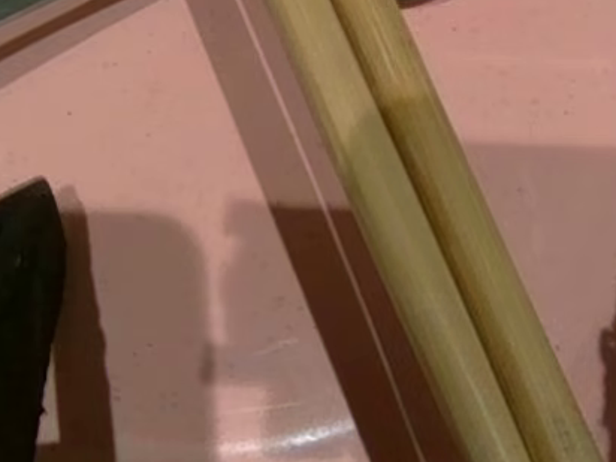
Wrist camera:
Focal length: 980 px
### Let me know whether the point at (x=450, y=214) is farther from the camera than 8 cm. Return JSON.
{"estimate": true}

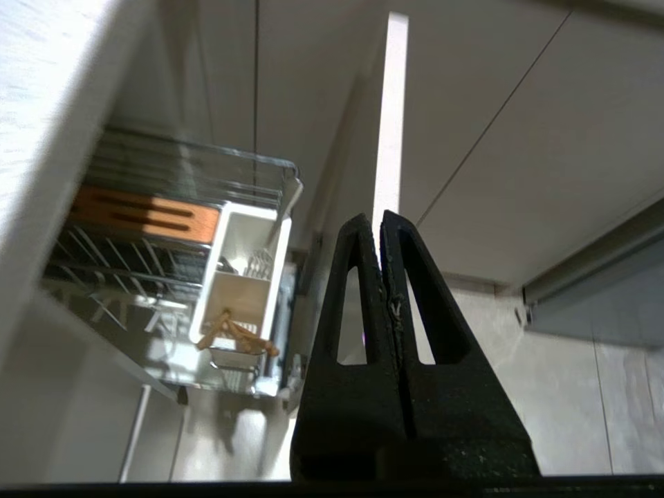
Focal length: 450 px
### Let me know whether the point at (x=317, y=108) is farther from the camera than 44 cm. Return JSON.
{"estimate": true}

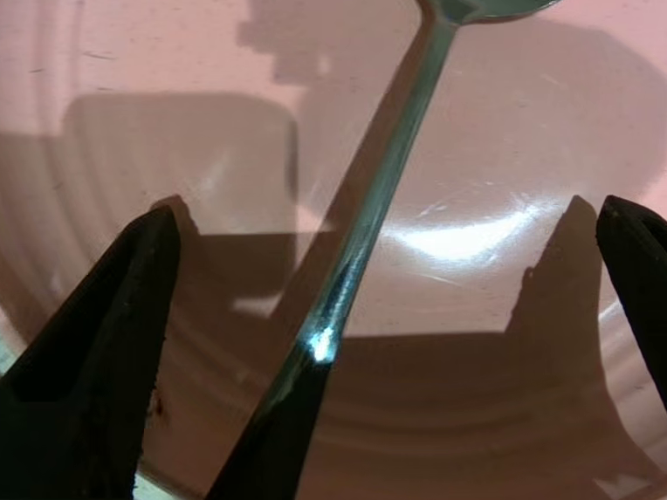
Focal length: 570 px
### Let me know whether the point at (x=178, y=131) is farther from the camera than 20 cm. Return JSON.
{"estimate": false}

